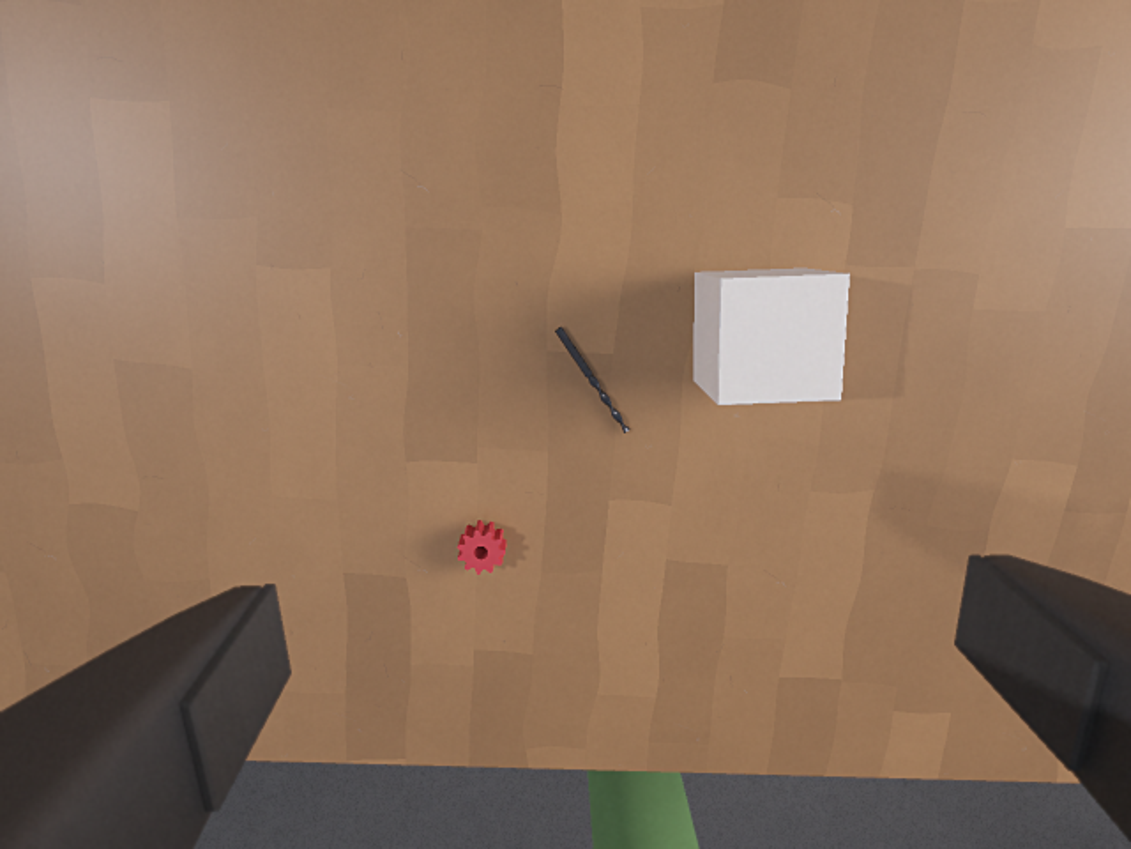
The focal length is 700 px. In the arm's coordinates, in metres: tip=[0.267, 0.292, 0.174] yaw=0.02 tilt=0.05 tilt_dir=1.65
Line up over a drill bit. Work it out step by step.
Drill bit: at (589, 375)
Where the gripper would land: (577, 380)
Gap right in the picture ≈ 0.004 m
Gap up in the picture ≈ 0.003 m
Picture right, in the arm's axes = (cos(yaw), sin(yaw)) = (cos(0.02), sin(0.02)) = (1.000, 0.020)
Picture up, in the arm's axes = (-sin(yaw), cos(yaw)) = (-0.020, 1.000)
Move = gap right * picture right + gap up * picture up = 0.004 * (1.000, 0.020) + 0.003 * (-0.020, 1.000) = (0.004, 0.003) m
Target = tip + move = (0.267, 0.292) + (0.004, 0.003) = (0.271, 0.295) m
Length of the move = sqrt(0.004^2 + 0.003^2) = 0.005 m
Lined up to begin with (within 0.02 m)? 0.005 < 0.02, so yes
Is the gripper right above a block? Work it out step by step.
Block: at (769, 335)
Where the gripper would land: (577, 380)
Gap right in the picture ≈ 0.064 m
Gap up in the picture ≈ 0.022 m
Picture right, in the arm's axes = (cos(yaw), sin(yaw)) = (cos(0.02), sin(0.02)) = (1.000, 0.020)
Picture up, in the arm's axes = (-sin(yaw), cos(yaw)) = (-0.020, 1.000)
Move = gap right * picture right + gap up * picture up = 0.064 * (1.000, 0.020) + 0.022 * (-0.020, 1.000) = (0.064, 0.023) m
Target = tip + move = (0.267, 0.292) + (0.064, 0.023) = (0.331, 0.315) m
Length of the move = sqrt(0.064^2 + 0.023^2) = 0.068 m
Lined up (within 0.02 m)? 0.068 >= 0.02, so no
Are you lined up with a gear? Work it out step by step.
Gear: at (479, 540)
Where the gripper would land: (577, 380)
Gap right in the picture ≈ -0.043 m
Gap up in the picture ≈ -0.063 m
Picture right, in the arm's axes = (cos(yaw), sin(yaw)) = (cos(0.02), sin(0.02)) = (1.000, 0.020)
Picture up, in the arm's axes = (-sin(yaw), cos(yaw)) = (-0.020, 1.000)
Move = gap right * picture right + gap up * picture up = -0.043 * (1.000, 0.020) + (-0.063) * (-0.020, 1.000) = (-0.042, -0.064) m
Target = tip + move = (0.267, 0.292) + (-0.042, -0.064) = (0.225, 0.228) m
Length of the move = sqrt((-0.042)^2 + (-0.064)^2) = 0.077 m
Lined up (within 0.02 m)? 0.077 >= 0.02, so no
